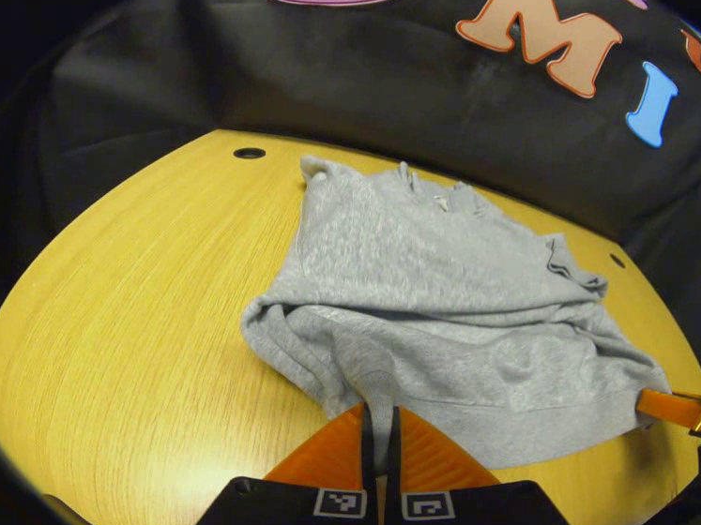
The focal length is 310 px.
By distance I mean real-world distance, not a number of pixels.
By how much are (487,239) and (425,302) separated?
17.2 cm

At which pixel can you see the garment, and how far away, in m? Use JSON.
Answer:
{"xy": [434, 337], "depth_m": 0.195}

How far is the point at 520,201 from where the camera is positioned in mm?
556

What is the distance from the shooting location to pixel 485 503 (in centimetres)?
4.8

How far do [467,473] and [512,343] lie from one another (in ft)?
0.556

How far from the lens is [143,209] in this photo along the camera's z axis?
28.4 cm

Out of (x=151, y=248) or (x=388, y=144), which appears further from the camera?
(x=388, y=144)

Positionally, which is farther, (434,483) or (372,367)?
(372,367)

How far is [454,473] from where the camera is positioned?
0.236 feet

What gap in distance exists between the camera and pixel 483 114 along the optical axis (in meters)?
0.438

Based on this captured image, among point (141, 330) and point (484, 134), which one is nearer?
point (141, 330)

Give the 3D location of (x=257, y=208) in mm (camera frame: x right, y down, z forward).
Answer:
(-104, -69, 320)

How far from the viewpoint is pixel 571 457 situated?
0.136 m

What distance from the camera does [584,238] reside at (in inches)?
20.11

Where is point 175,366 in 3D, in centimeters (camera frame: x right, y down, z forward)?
(-11.8, 7.3, 16.4)

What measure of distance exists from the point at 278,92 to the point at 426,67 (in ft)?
0.855

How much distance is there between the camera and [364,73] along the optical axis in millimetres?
416

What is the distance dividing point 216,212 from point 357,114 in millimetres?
332
